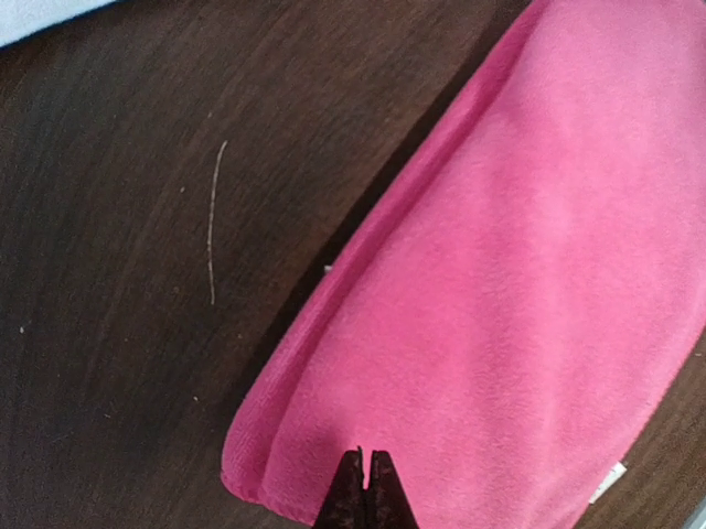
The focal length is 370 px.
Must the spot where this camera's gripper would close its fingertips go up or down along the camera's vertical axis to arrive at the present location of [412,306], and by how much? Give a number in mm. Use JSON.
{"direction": "up", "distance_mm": 43}

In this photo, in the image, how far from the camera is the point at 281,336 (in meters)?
0.12

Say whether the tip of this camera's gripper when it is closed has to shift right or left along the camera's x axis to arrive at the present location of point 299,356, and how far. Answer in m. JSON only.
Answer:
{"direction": "left", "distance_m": 0.020}

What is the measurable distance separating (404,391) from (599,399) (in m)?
0.08

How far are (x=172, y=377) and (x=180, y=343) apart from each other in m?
0.01

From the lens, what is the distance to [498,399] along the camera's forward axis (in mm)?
115

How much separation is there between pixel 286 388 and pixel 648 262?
0.14 metres

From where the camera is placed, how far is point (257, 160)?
0.377 feet

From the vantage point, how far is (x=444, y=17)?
4.47 inches

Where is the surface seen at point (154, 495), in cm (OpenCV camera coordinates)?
(-9.0, 9.6, 12.5)

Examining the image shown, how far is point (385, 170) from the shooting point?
0.12 m

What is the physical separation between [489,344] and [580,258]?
0.150 feet

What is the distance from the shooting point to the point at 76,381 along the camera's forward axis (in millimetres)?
118

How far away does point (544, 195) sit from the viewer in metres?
0.11

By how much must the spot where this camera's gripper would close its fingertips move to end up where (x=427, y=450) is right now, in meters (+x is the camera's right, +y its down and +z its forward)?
(0.021, 0.007, 0.023)

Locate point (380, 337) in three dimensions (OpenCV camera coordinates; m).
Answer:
(0.005, 0.019, 0.112)

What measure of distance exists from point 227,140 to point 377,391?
0.10 metres

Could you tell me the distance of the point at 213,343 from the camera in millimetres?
120

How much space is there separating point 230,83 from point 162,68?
0.03 metres

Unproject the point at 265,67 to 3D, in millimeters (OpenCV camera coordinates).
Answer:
(-34, -72, 112)

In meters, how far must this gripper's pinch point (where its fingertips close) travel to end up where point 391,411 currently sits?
0.02

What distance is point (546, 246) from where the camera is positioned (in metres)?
0.11
